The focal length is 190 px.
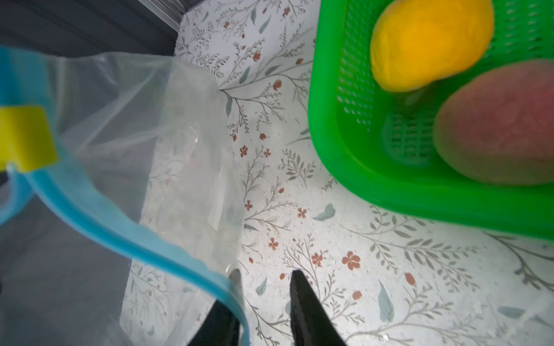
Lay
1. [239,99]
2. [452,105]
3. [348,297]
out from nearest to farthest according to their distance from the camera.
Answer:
[452,105] → [348,297] → [239,99]

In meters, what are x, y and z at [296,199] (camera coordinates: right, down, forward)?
(0.035, 0.034, 0.240)

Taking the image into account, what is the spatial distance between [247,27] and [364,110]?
28.0 cm

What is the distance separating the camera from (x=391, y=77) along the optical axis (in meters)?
0.159

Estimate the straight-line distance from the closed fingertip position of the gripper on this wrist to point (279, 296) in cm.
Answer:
16.6

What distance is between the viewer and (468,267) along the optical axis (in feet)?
0.494

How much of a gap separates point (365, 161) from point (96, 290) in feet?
1.972

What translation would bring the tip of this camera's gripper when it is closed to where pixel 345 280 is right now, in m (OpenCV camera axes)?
(0.077, 0.054, 0.101)

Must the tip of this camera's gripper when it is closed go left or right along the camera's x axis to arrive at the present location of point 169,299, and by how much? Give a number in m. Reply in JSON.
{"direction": "left", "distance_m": 0.177}

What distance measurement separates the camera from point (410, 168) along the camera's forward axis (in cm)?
17.3

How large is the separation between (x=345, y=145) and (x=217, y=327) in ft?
0.374

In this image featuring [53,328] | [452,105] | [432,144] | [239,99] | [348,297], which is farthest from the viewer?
[53,328]

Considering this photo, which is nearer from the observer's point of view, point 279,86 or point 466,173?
point 466,173

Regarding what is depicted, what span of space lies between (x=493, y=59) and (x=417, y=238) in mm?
151

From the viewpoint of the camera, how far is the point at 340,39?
14.5 cm

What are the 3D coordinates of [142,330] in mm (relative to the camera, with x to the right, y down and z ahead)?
(-244, 291, 376)

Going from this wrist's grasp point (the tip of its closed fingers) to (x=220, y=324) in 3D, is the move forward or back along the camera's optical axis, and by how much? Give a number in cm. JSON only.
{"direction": "back", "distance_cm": 3.2}

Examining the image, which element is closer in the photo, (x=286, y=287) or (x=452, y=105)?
(x=452, y=105)

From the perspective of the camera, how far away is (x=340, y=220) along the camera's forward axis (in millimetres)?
208

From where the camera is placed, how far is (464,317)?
0.483 ft

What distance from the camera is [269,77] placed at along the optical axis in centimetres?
29.8

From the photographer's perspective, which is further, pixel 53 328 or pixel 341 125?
pixel 53 328

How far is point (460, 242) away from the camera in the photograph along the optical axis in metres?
0.155

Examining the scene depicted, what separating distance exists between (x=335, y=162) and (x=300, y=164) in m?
0.117

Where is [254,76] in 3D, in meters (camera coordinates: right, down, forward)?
(-0.023, -0.142, 0.316)

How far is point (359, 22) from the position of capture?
16.0cm

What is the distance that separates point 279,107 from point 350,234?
179mm
